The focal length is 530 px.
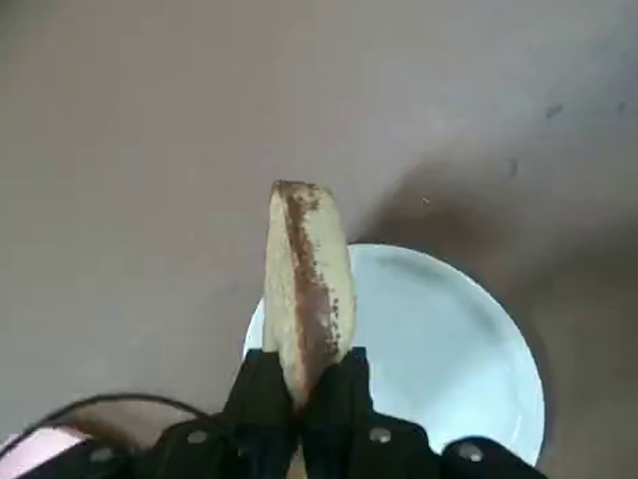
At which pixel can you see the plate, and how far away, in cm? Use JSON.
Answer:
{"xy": [472, 355], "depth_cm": 30.1}

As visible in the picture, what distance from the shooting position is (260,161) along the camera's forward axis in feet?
1.11

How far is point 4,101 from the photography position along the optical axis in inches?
16.56

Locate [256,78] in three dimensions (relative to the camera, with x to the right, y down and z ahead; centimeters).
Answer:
(-3.9, -10.2, 32.9)

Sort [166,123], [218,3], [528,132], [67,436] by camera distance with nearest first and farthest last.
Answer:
[528,132], [218,3], [166,123], [67,436]

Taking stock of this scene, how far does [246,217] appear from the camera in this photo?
0.35 meters

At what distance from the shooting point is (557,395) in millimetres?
293

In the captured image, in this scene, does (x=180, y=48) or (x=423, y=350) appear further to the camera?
(x=180, y=48)

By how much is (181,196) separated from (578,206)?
253mm

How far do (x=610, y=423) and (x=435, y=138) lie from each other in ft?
0.60

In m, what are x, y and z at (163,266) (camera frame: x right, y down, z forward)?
(-0.112, 0.019, 0.388)

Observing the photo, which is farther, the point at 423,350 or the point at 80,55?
the point at 80,55

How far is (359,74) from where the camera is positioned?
302 mm

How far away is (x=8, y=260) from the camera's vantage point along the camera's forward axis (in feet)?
1.49

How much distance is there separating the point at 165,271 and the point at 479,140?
238 millimetres

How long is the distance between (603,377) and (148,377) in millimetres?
316

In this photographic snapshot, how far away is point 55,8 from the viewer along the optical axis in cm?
38.3

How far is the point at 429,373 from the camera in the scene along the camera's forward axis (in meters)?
0.31
